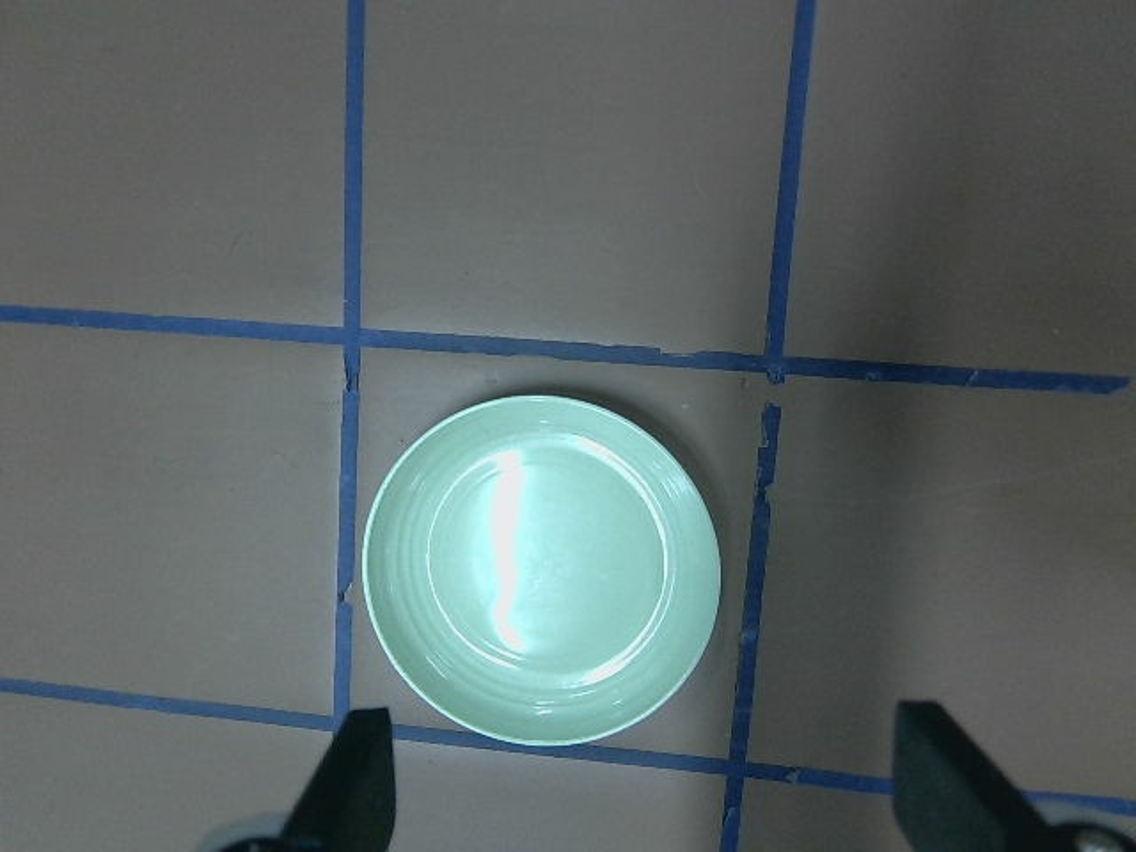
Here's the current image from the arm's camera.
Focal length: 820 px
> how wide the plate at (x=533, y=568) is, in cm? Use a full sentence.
Edge to edge, the plate at (x=533, y=568) spans 20.5 cm.
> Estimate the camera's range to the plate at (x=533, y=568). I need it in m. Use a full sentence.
In this image, the depth of the plate at (x=533, y=568) is roughly 0.482 m.
